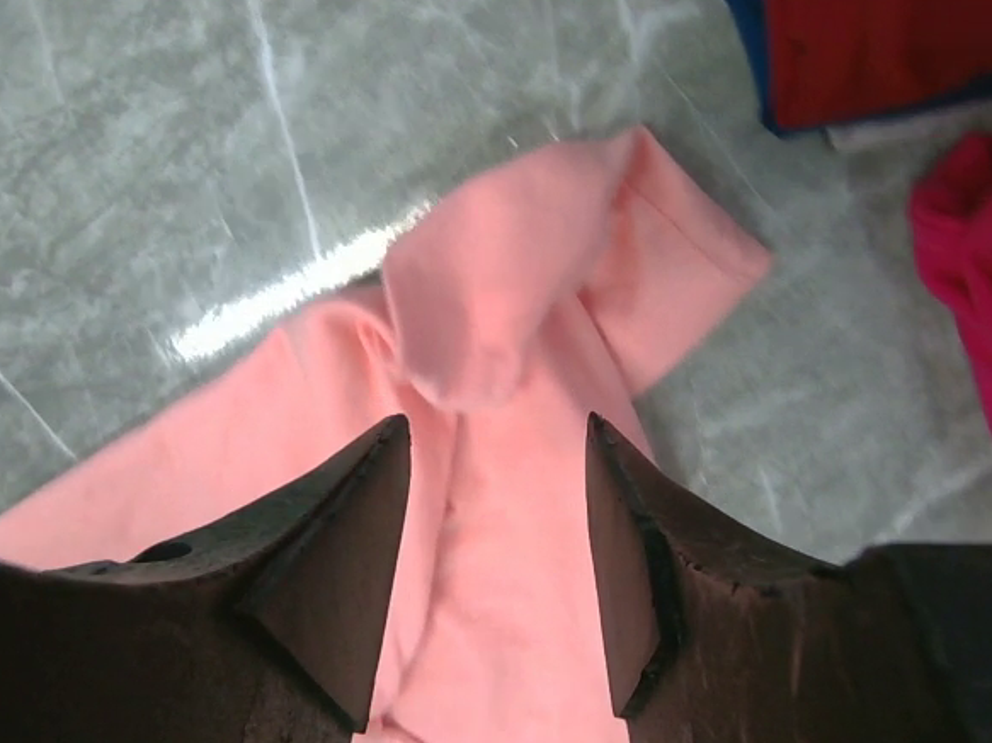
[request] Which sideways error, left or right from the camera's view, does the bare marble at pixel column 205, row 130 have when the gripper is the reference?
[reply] left
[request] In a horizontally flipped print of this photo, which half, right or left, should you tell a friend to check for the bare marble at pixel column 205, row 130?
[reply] right
